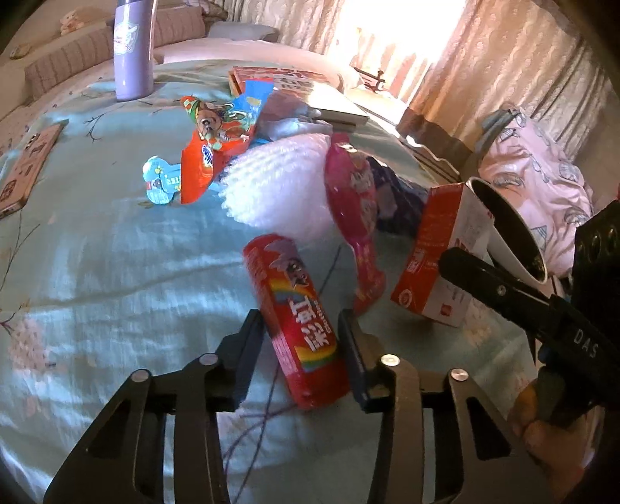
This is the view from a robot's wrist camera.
which farther the spot at pixel 466,215 or the spot at pixel 433,74 - The spot at pixel 433,74
the spot at pixel 440,339 depth estimate - 144mm
more distant: the spot at pixel 171,144 or the spot at pixel 119,285 - The spot at pixel 171,144
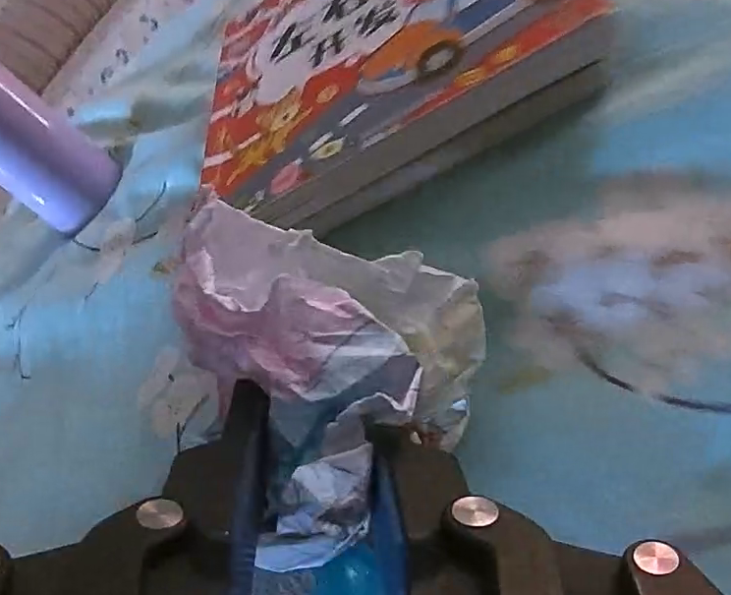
which farther the spot at pixel 529,229 or the spot at pixel 160,567 - The spot at pixel 529,229
the spot at pixel 366,135 depth estimate - 192mm
more distant: the spot at pixel 101,103 or the spot at pixel 456,263 - The spot at pixel 101,103
